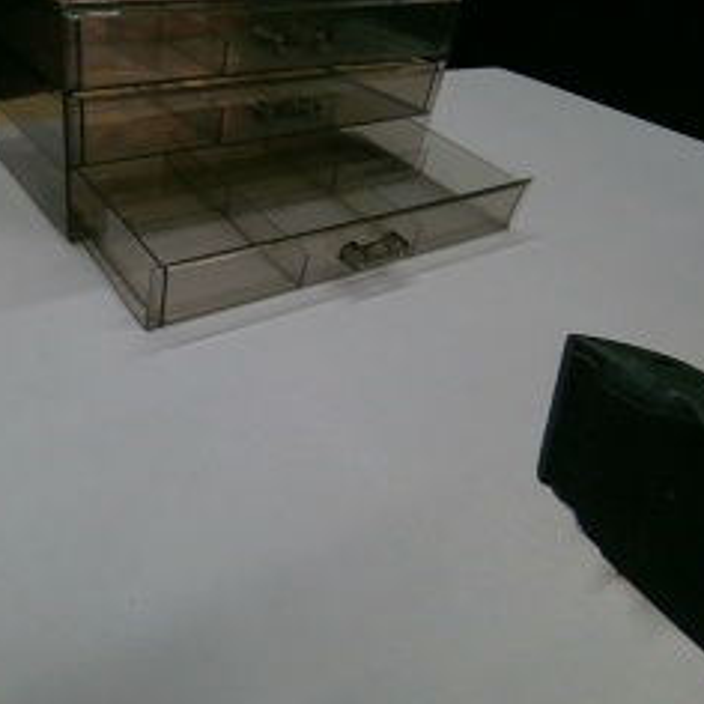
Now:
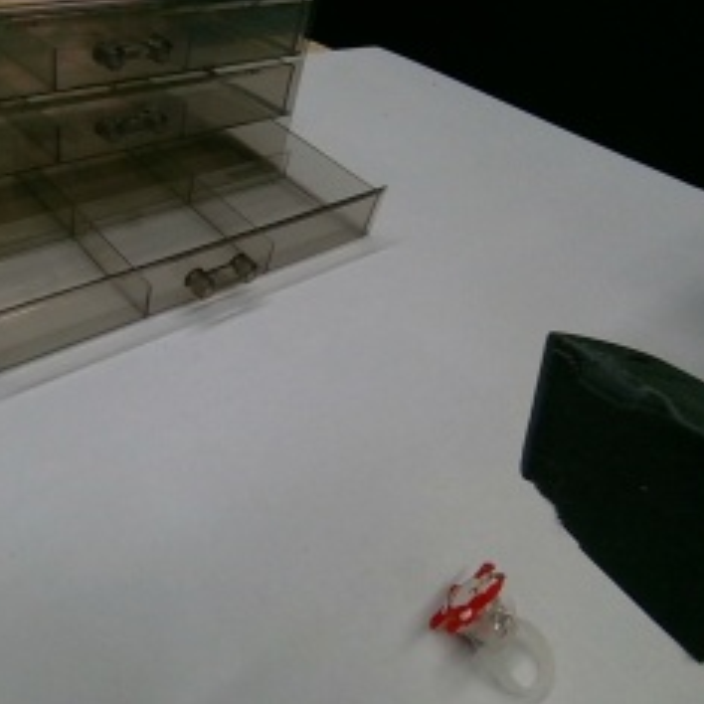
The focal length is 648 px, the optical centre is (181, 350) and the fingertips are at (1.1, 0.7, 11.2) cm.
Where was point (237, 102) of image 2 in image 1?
[371, 102]
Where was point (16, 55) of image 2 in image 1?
[194, 38]
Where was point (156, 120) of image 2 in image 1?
[310, 109]
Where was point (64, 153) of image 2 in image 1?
[224, 135]
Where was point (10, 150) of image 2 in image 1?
[180, 128]
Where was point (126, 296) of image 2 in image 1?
[280, 269]
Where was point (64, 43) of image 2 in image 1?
[236, 29]
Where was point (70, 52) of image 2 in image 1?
[241, 38]
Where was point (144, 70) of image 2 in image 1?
[305, 59]
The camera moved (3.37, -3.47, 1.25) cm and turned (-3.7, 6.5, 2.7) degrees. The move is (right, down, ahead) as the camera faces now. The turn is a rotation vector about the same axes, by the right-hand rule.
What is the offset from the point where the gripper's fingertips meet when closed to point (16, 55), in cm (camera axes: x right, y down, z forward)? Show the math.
In image 1: (194, 38)
Lens distortion: small
With the camera's turn undone = (194, 38) rotated by (3.7, -6.5, -2.7) degrees = (103, -16)
Parallax in x = 103 - 16 = 87 px
Pixels from centre = 103 - 181 = -78 px
Depth = (focal length * move right - pixels from centre * move ahead) / parallax = (648 * 3.37 - (-78) * 1.25) / 87 = (2183.76 - (-97.5)) / 87 = 2281.26 / 87 = 26.2 cm
Right of the camera: about -6.7 cm
Down from the camera: about -12.1 cm
Offset = (right, down, depth) - fingertips = (-6.7, -12.1, 26.2) - (1.1, 0.7, 11.2) = (-7.8, -12.8, 15.0) cm
Between the fingers? no
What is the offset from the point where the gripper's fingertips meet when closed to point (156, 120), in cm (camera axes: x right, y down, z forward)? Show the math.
In image 1: (310, 109)
Lens distortion: small
With the camera's turn undone = (310, 109) rotated by (3.7, -6.5, -2.7) degrees = (225, 60)
Parallax in x = 225 - 156 = 69 px
Pixels from centre = 225 - 181 = 44 px
Depth = (focal length * move right - pixels from centre * move ahead) / parallax = (648 * 3.37 - 44 * 1.25) / 69 = (2183.76 - 55) / 69 = 2128.76 / 69 = 30.9 cm
Right of the camera = (x - centre x) * depth / focal length = (156 - 181) * 30.9 / 648 = -1.2 cm
Down from the camera = (y - centre y) * depth / focal length = (120 - 350) * 30.9 / 648 = -11.0 cm
Offset = (right, down, depth) - fingertips = (-1.2, -11.0, 30.9) - (1.1, 0.7, 11.2) = (-2.3, -11.7, 19.7) cm
Between the fingers? no
